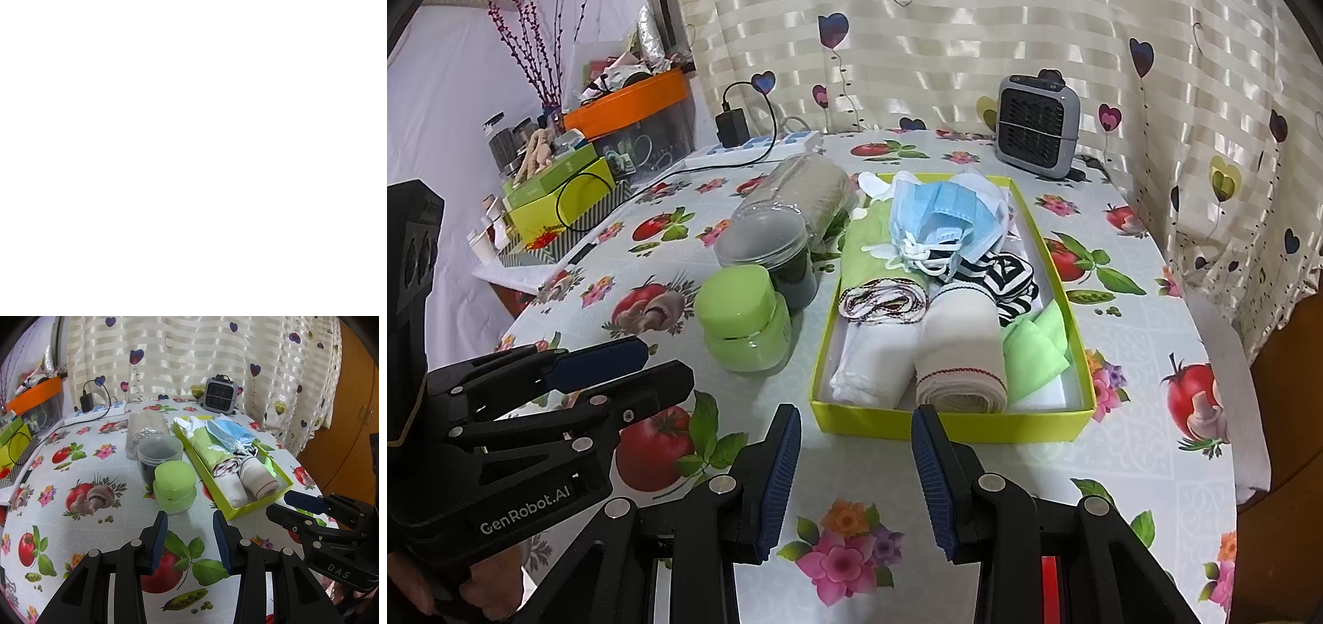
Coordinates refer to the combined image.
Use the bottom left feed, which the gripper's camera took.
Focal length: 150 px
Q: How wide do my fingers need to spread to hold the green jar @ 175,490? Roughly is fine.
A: 2 inches
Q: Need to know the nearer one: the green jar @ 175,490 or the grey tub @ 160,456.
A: the green jar
